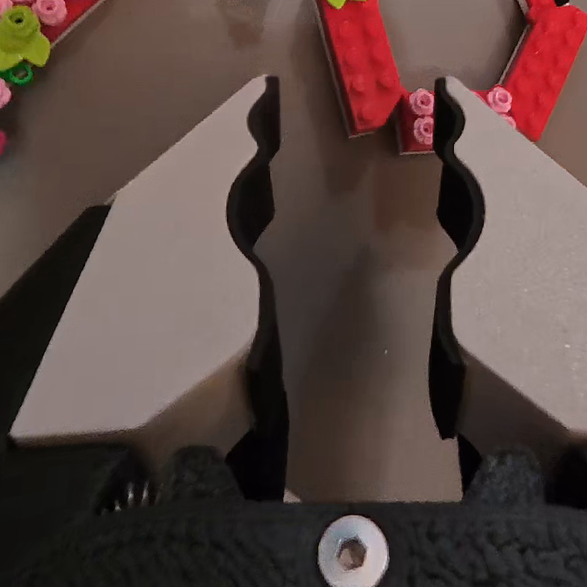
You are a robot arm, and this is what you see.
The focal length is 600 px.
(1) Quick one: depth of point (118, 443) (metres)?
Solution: 0.071
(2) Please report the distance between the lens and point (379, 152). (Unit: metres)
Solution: 0.169
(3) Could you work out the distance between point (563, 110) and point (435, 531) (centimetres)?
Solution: 16.4
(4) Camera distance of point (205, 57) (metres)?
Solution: 0.157
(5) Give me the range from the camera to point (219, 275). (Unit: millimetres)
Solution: 85
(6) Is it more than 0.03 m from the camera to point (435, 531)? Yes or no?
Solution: yes
